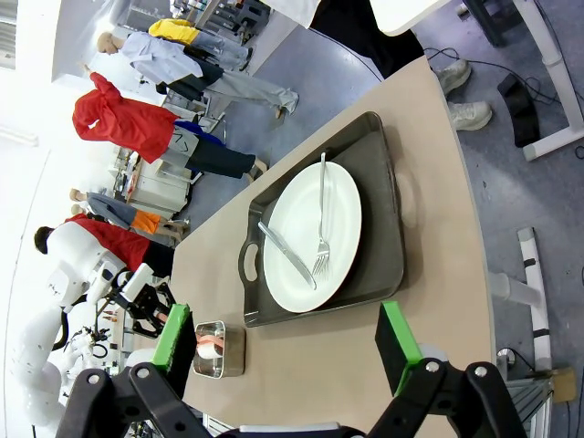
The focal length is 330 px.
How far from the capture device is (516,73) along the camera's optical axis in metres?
1.034

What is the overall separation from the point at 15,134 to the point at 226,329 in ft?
17.228

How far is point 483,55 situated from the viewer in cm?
118.2

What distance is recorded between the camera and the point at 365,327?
0.428 metres

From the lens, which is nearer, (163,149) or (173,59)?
(173,59)

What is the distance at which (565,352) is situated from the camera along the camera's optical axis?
70.3 centimetres

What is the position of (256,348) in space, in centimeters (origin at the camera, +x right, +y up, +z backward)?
(-7.3, -24.8, -63.3)

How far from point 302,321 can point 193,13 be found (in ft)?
15.862

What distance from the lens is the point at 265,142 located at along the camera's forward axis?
2865mm

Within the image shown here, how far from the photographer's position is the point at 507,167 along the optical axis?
102.6 centimetres

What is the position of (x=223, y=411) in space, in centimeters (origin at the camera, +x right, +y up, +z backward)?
(-16.5, -44.0, -68.6)

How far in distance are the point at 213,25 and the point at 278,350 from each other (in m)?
5.136

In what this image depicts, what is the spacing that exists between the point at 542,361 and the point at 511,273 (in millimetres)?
325

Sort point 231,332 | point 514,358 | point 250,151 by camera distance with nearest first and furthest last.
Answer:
point 231,332 < point 514,358 < point 250,151

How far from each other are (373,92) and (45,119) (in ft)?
17.473

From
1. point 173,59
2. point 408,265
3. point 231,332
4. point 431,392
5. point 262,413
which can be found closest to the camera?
point 431,392

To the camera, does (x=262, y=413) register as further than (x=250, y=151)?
No

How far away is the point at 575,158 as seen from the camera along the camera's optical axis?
80.2cm

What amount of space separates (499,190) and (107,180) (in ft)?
17.219

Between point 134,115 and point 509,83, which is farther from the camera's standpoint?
point 134,115

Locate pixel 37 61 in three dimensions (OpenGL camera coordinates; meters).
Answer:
(-3.631, 2.331, -3.257)

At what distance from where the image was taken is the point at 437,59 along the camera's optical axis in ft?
4.616

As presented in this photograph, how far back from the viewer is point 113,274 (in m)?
0.565
